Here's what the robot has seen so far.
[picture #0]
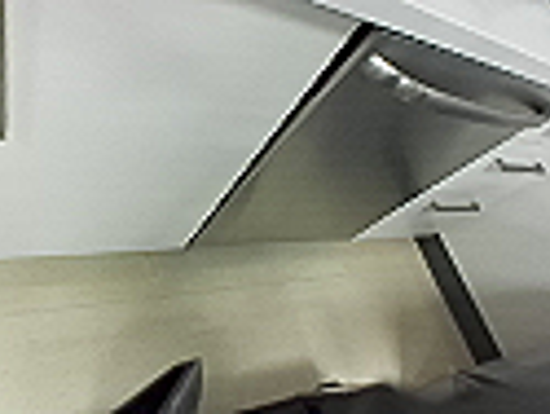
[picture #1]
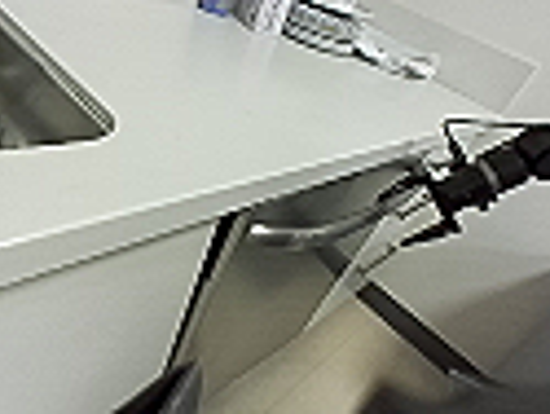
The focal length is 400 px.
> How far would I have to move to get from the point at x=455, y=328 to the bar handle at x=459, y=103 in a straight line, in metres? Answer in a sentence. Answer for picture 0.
As the crow flies, the point at x=455, y=328 to the bar handle at x=459, y=103 is 1.23 metres.
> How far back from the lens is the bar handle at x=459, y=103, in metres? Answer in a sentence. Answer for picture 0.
The distance from the camera to the bar handle at x=459, y=103 is 0.64 metres.
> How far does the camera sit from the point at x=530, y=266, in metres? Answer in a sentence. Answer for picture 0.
From where the picture was taken, the point at x=530, y=266 is about 1.40 metres away.
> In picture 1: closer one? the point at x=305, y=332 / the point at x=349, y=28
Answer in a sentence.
Of the two, the point at x=305, y=332 and the point at x=349, y=28, the one nearest the camera is the point at x=349, y=28.
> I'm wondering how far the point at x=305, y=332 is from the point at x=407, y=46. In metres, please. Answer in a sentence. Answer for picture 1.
The straight-line distance between the point at x=407, y=46 and the point at x=305, y=332 is 1.06 metres.
